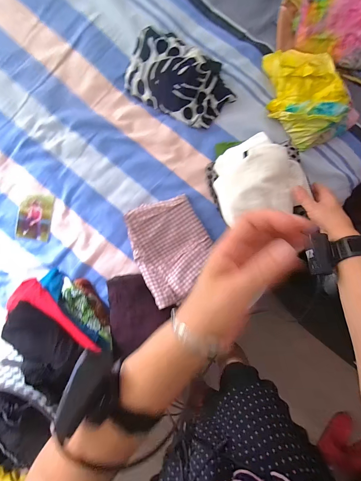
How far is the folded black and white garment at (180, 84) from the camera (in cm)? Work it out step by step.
Edge pixels: (137, 40), (235, 100)
True size ≈ 28.4 cm
Size in pixels = √((235 - 137)² + (100 - 40)²) = 115 px
Focal length ≈ 240 px
Distance = focal length · true size / size in pixels = 240 · 28.4 / 115 = 59.3 cm
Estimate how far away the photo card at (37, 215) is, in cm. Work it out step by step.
Edge pixels: (38, 194), (31, 239)
True size ≈ 12.2 cm
Size in pixels = √((38 - 31)² + (239 - 194)²) = 46 px
Distance = focal length · true size / size in pixels = 240 · 12.2 / 46 = 63.7 cm
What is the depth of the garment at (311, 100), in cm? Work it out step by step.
Edge pixels: (301, 51), (301, 151)
True size ≈ 23.0 cm
Size in pixels = 151 - 51 = 100 px
Distance = focal length · true size / size in pixels = 240 · 23.0 / 100 = 55.2 cm
